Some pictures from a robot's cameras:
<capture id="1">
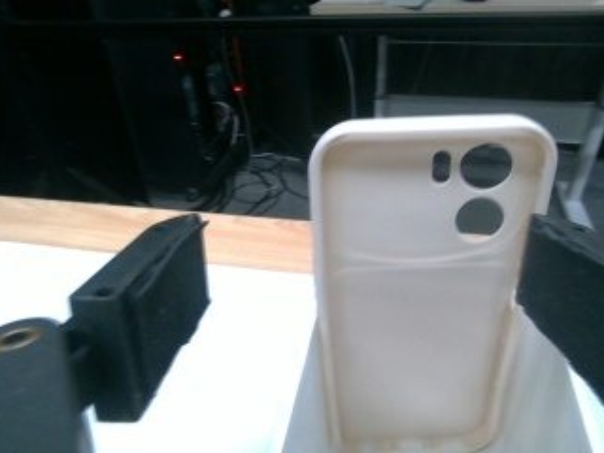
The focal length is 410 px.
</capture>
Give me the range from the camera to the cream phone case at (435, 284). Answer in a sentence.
That's 16.7 cm.

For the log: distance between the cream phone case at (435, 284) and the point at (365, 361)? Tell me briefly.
Estimated: 5.2 cm.

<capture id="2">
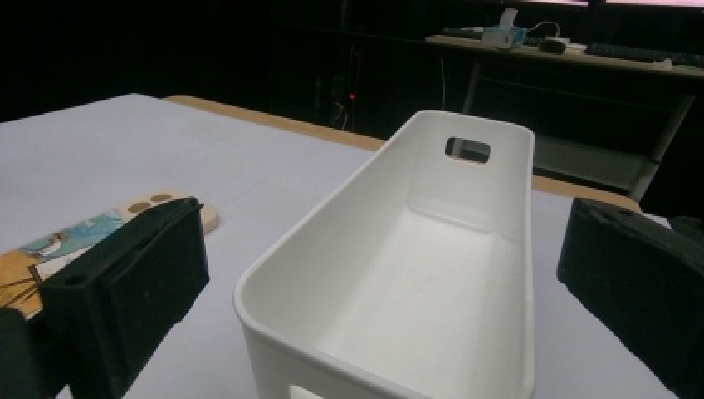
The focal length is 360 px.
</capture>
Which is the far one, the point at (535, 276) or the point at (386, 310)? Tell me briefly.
Probably the point at (535, 276).

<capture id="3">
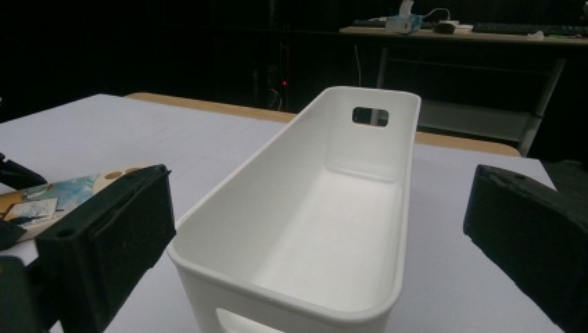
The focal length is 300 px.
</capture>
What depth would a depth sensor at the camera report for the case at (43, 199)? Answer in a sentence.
The depth is 29.6 cm.

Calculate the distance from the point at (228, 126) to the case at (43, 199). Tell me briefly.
Just about 26.1 cm.

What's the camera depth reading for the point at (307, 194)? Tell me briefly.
31.6 cm from the camera.

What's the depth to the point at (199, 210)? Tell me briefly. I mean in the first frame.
About 170.5 cm from the camera.

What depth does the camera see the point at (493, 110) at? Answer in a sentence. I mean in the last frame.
I'd say 155.2 cm.

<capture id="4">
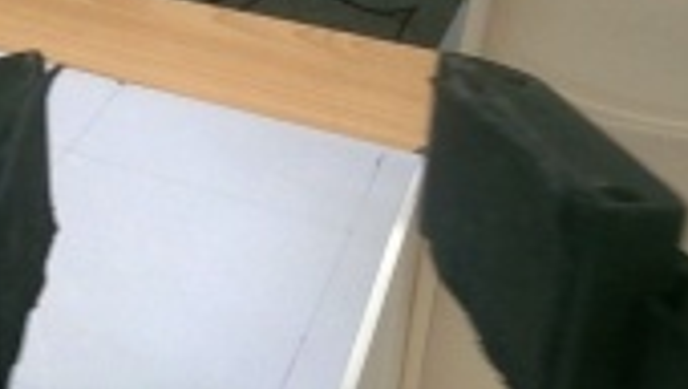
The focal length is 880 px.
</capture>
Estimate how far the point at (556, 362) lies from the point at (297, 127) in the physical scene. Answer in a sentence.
That's roughly 29.2 cm.

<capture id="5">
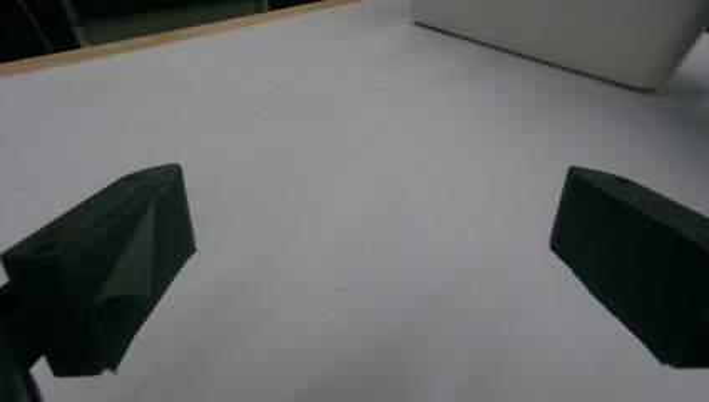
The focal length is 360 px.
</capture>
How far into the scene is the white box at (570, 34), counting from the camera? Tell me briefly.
About 31.4 cm from the camera.

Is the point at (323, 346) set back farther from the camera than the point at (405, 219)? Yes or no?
No.

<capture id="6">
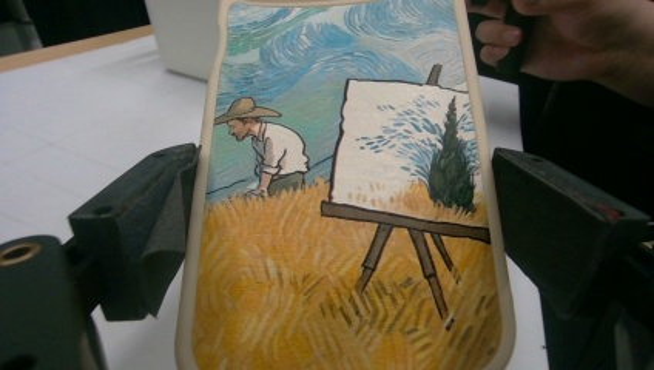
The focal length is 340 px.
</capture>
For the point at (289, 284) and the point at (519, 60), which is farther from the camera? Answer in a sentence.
The point at (519, 60) is farther.

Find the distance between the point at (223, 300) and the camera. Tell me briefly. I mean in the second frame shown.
Somewhere near 24.6 cm.

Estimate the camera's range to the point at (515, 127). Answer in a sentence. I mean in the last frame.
It's 33.5 cm away.

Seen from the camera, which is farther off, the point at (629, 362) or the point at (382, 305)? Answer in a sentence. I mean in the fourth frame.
I think the point at (382, 305).

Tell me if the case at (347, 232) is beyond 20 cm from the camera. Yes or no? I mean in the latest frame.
No.

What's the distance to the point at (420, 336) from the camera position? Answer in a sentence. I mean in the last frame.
Its depth is about 7.5 cm.

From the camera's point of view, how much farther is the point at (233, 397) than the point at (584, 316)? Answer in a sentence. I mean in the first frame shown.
I'd say 17.4 cm.

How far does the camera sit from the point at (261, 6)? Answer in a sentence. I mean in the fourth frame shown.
Its depth is about 166.0 cm.

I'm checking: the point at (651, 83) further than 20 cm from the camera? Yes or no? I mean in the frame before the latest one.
Yes.

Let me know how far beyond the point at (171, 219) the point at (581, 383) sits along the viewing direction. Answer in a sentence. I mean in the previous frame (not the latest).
My estimate is 4.7 cm.

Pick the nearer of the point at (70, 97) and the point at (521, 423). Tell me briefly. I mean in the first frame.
the point at (521, 423)

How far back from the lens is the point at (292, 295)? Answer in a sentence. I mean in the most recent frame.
I'd say 7.5 cm.

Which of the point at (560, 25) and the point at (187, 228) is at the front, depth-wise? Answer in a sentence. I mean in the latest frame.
The point at (187, 228) is nearer.

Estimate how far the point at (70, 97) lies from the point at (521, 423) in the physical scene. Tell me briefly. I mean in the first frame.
Around 153.1 cm.

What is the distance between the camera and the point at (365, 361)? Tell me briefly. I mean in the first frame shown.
19.0 cm or so.

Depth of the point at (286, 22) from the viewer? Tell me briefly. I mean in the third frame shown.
Depth: 205.9 cm.

